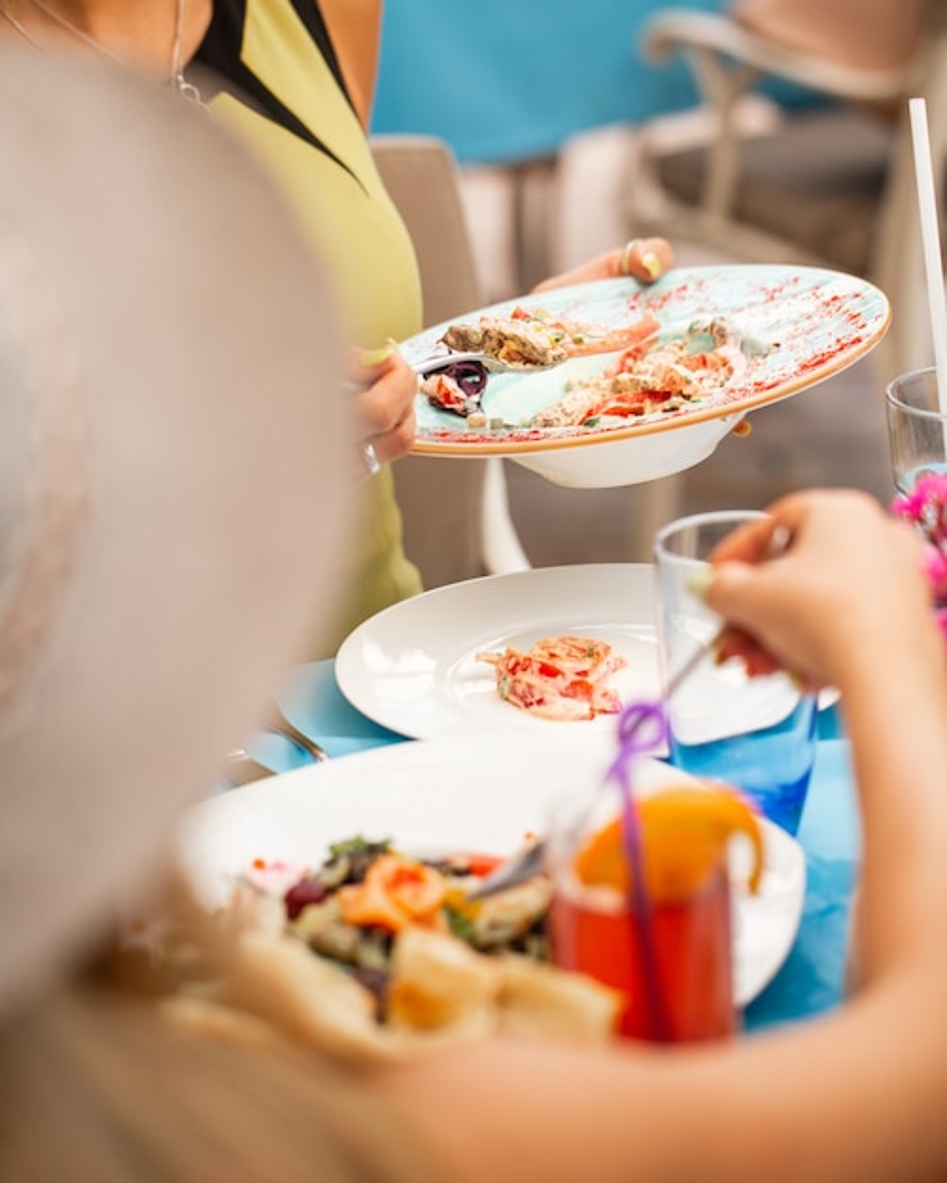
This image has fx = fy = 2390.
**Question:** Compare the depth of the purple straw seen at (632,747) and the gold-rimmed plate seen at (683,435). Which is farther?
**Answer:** the gold-rimmed plate

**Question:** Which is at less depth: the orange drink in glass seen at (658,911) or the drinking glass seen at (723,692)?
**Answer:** the orange drink in glass

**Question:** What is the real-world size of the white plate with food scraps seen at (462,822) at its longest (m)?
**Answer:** 0.281 m

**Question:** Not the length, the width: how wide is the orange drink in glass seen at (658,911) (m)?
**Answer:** 0.065 m

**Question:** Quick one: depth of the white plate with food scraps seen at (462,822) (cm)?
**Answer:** 108.8 cm

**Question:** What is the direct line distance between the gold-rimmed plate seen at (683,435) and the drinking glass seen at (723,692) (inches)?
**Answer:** 11.4 in

